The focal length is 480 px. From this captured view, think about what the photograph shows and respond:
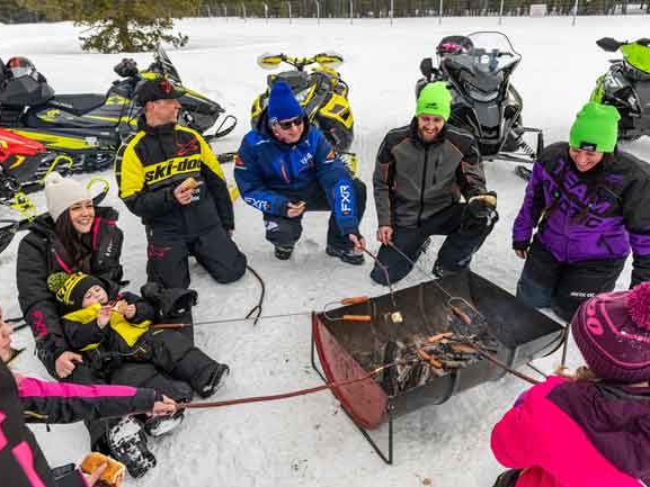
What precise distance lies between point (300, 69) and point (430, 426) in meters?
4.59

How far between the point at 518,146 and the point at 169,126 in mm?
3401

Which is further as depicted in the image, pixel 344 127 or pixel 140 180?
pixel 344 127

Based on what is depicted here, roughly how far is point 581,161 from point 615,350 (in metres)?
1.79

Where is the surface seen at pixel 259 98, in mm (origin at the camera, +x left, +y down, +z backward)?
(716, -1591, -5285)

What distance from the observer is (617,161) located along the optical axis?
2.67m

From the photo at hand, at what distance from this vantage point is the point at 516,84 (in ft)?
28.3

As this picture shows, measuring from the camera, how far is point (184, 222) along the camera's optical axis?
3.51 meters

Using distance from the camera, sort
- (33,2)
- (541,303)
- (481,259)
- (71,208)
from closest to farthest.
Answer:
(71,208) < (541,303) < (481,259) < (33,2)

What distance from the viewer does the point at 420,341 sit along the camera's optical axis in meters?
2.71

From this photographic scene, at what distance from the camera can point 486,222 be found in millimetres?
3315

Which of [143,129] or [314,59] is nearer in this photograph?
[143,129]

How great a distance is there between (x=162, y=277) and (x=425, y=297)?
1825 mm

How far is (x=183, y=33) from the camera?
21.7m

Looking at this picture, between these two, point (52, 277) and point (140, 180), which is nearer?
point (52, 277)

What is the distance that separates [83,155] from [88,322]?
3.65 metres

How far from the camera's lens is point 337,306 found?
3.34 meters

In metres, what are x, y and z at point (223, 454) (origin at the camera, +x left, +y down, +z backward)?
(0.48, 1.01, -2.29)

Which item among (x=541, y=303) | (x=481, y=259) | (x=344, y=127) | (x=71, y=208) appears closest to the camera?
(x=71, y=208)

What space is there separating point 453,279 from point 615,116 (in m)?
1.21

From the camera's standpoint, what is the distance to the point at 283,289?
3.56m

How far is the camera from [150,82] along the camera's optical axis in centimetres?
317

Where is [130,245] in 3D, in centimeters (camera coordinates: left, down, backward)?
(169, 2, -418)
